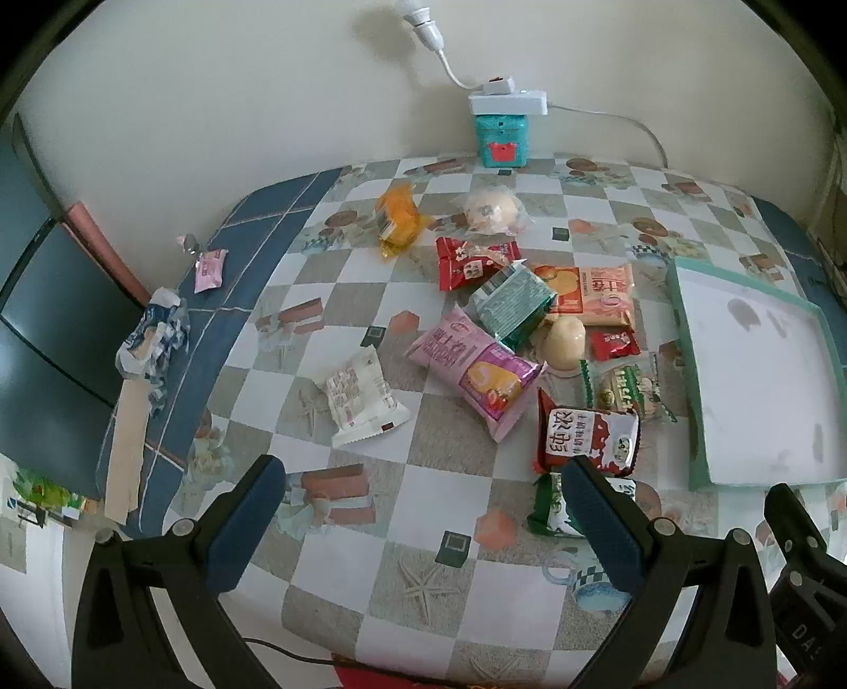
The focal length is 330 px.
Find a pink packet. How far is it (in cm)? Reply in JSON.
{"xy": [495, 381], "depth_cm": 22.8}
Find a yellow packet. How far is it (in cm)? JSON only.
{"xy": [401, 221], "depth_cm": 34.3}
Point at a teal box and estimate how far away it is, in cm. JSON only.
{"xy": [501, 135], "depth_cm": 38.6}
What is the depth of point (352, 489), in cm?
24.2
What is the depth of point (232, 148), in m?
0.524
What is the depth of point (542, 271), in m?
0.274
